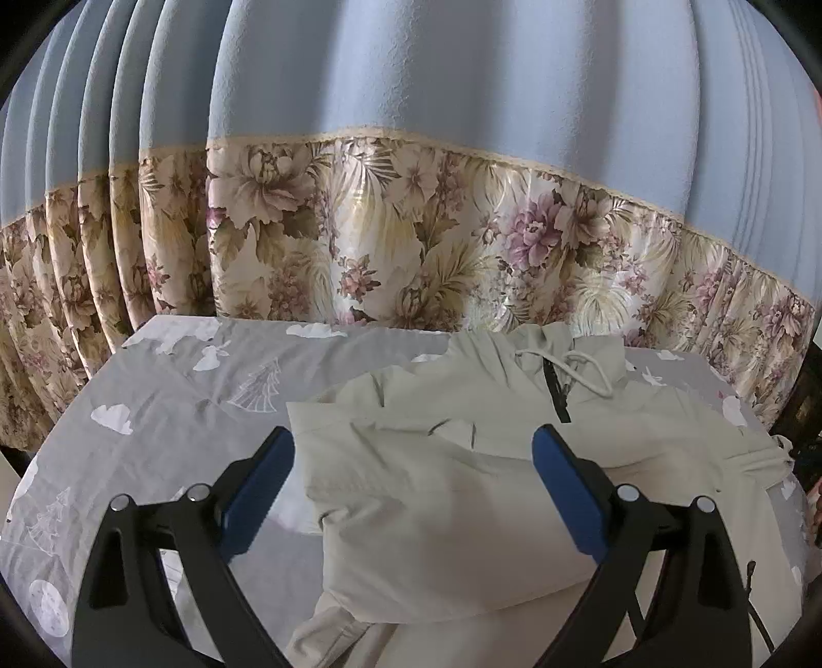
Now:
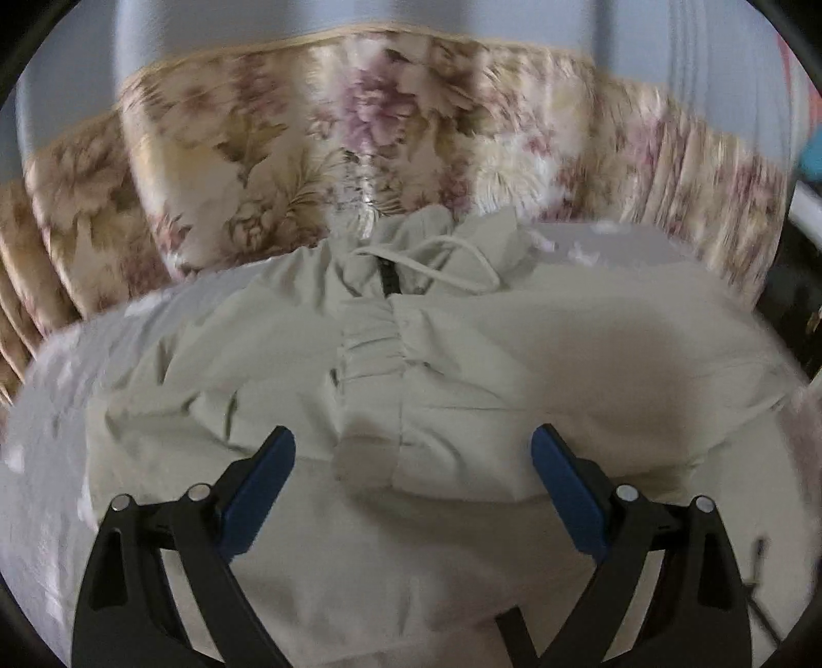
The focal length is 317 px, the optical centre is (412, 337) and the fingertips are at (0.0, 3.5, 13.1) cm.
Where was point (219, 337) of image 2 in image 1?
[434, 387]
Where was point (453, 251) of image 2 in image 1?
[585, 363]
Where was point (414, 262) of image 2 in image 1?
[565, 367]
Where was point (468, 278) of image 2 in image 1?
[595, 384]
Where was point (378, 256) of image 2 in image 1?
[545, 358]
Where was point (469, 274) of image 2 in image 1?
[596, 382]
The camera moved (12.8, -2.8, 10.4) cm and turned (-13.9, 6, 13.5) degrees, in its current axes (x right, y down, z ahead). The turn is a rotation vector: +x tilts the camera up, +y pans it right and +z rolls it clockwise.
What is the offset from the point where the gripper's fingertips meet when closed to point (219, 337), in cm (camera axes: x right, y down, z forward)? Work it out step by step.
Same point in image 1: (434, 387)
Lens distortion: too large to triangulate
Depth ~ 19.5 cm
Right of the camera ~ -13.7 cm
Down from the camera ~ 0.0 cm
Offset = (right, down, depth) - fingertips = (-13.7, 0.0, 19.5) - (0.0, 3.5, 13.1) = (-13.7, -3.5, 6.4) cm
Would closing now pinch that exact spot? no
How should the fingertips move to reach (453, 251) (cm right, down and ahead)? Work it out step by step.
Same point in image 1: (585, 363)
Lens distortion: too large to triangulate
Depth ~ 23.9 cm
Right of the camera ~ 3.2 cm
Down from the camera ~ -6.8 cm
Offset = (right, down, depth) - fingertips = (3.2, -6.8, 23.9) - (0.0, 3.5, 13.1) = (3.2, -10.3, 10.8) cm
Would closing now pinch that exact spot? no
